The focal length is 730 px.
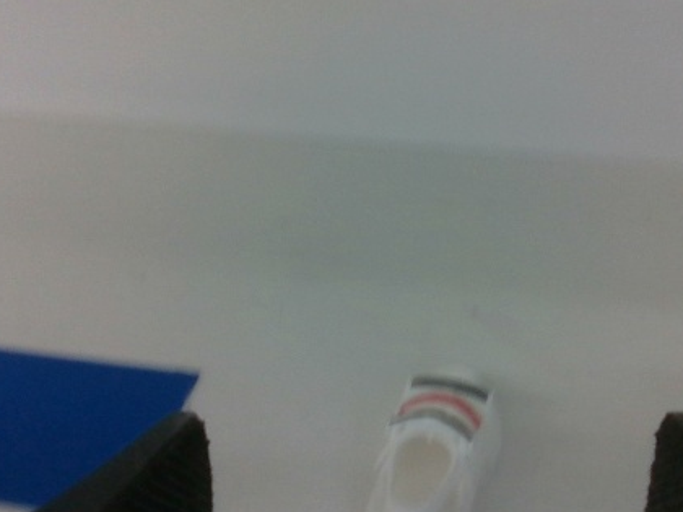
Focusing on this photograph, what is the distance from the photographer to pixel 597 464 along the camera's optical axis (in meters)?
0.370

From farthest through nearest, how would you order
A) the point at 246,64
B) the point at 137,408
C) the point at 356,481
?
the point at 246,64 > the point at 137,408 > the point at 356,481

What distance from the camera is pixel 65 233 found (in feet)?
1.930

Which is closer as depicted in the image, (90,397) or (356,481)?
(356,481)

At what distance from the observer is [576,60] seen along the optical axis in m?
0.591

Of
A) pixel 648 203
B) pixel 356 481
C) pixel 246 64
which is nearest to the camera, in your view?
pixel 356 481

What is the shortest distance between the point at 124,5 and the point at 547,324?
43.8 centimetres

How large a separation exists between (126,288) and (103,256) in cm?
5.0

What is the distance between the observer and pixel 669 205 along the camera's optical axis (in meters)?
0.566

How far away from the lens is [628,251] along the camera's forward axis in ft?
1.707

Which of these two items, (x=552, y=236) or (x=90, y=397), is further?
(x=552, y=236)

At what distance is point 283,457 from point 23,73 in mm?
479

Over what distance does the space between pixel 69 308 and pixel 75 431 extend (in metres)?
0.122

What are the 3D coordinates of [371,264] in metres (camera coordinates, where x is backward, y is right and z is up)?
(-0.527, 0.022, -0.006)

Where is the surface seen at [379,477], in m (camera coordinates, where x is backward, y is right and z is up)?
(-0.364, 0.019, -0.110)

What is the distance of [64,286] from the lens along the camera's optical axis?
0.531 metres

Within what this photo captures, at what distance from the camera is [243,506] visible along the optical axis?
0.365 meters

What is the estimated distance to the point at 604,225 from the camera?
55.0 cm

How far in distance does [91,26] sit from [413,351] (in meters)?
0.416

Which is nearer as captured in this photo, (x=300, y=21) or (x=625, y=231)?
(x=625, y=231)

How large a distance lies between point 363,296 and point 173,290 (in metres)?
0.133

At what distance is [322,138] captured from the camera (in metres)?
0.675

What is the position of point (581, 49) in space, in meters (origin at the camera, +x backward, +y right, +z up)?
(-0.585, 0.193, 0.166)
